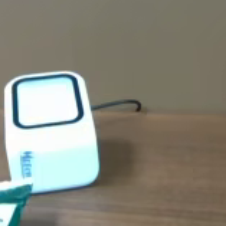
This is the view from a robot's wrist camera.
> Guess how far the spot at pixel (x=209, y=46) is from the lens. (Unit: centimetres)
58.6 cm or so.
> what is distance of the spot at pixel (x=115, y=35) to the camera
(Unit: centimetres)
That's 60.7 cm.
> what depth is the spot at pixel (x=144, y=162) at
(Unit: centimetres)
It's 51.5 cm away.
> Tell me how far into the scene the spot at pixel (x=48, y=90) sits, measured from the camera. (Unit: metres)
Somewhere near 0.512 m.
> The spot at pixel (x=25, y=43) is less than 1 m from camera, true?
Yes
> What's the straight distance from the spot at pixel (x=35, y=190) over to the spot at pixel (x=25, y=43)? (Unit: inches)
Close to 9.6 in.
